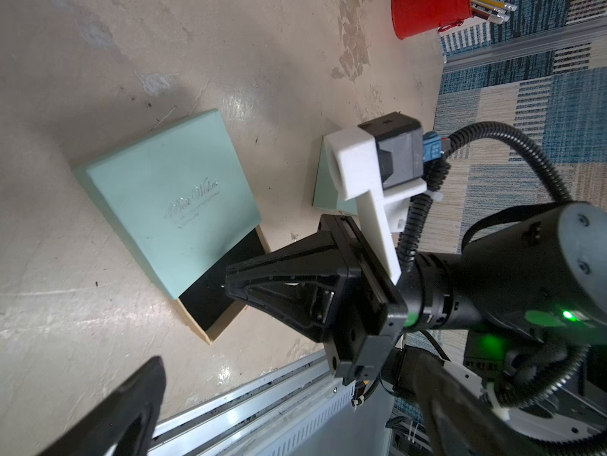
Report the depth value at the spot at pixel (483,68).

0.730 m

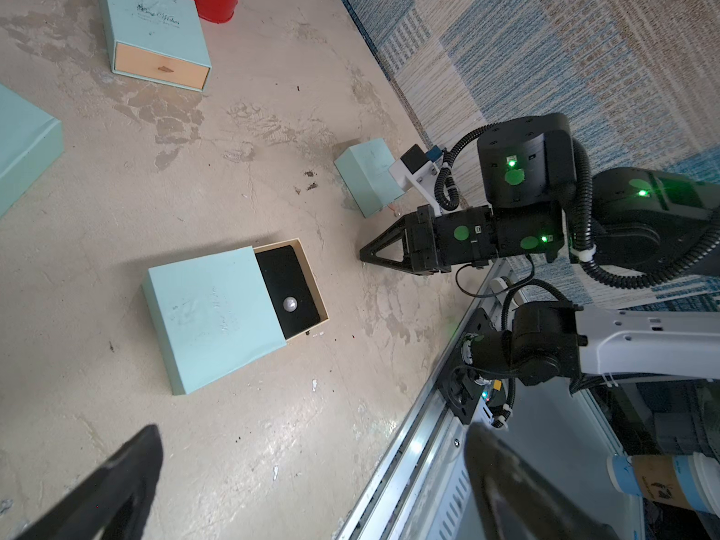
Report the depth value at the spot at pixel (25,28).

0.223 m

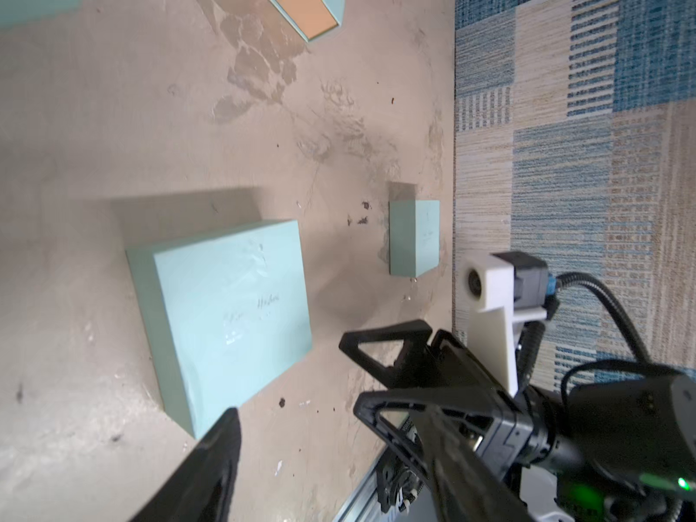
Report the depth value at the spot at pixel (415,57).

0.417 m

